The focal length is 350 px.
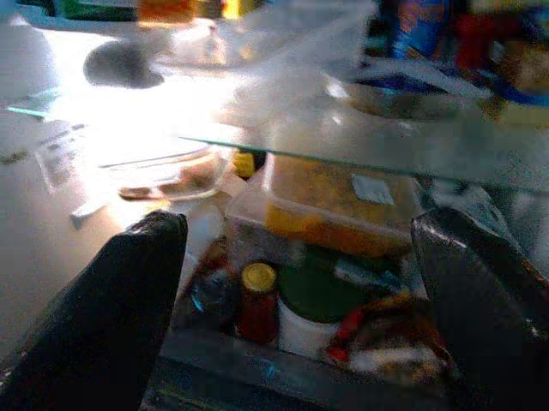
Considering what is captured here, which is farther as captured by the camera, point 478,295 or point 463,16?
point 463,16

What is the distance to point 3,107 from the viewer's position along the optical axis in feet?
0.941

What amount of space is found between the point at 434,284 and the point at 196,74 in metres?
0.301

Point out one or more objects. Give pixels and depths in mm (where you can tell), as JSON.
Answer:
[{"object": "yellow-filled tub", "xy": [334, 206]}, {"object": "yellow cap", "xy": [258, 276], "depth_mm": 364}]

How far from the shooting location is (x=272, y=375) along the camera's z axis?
40.3 cm

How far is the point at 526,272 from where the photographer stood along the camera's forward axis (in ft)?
0.213

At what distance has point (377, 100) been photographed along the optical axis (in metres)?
0.302

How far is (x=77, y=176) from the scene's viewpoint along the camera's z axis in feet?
1.190

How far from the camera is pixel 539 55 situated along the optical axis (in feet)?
0.897

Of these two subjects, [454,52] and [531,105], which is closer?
[531,105]

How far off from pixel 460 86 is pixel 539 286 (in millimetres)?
269

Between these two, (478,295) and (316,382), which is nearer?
(478,295)

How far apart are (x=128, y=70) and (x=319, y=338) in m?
0.316

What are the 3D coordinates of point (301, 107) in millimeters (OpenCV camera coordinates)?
(26, -90, 331)

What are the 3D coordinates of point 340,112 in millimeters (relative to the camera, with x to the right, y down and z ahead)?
(62, -83, 324)

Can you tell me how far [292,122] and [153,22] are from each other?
0.146 metres

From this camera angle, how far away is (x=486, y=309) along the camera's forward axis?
6.8 cm

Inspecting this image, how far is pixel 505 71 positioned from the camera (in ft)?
1.004
